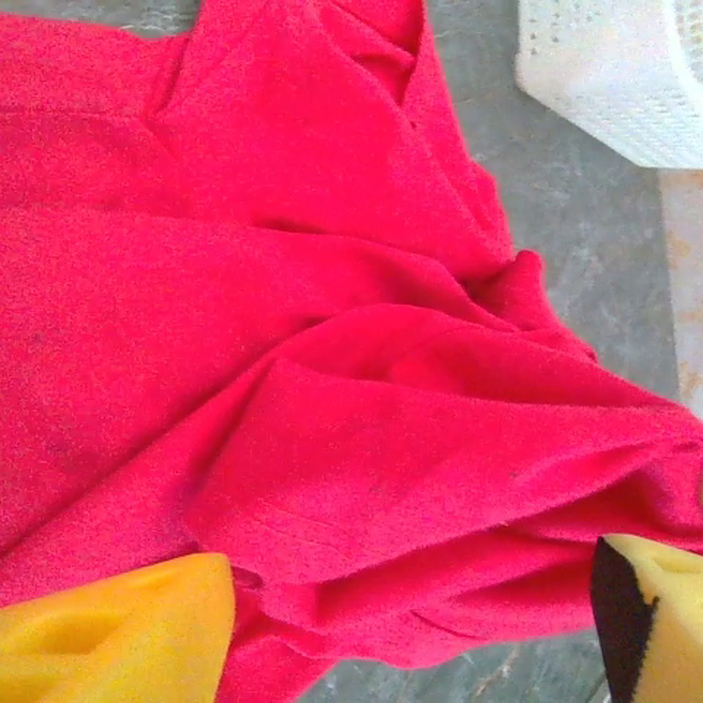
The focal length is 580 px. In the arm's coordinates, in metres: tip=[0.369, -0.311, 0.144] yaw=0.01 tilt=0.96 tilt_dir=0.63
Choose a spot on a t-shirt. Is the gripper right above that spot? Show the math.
T-shirt: at (308, 366)
Where the gripper would land: (151, 493)
Error right in the picture ≈ 0.049 m
Error up in the picture ≈ 0.036 m
Picture right, in the arm's axes = (cos(yaw), sin(yaw)) = (cos(0.01), sin(0.01)) = (1.000, 0.010)
Picture up, in the arm's axes = (-sin(yaw), cos(yaw)) = (-0.010, 1.000)
Move = error right × picture right + error up × picture up = 0.049 × (1.000, 0.010) + 0.036 × (-0.010, 1.000) = (0.049, 0.036) m
Goal = tip + move = (0.369, -0.311) + (0.049, 0.036) = (0.418, -0.275) m
Distance to move = √(0.049² + 0.036²) = 0.061 m
Lined up (within 0.02 m)? 0.061 ≥ 0.02, so no
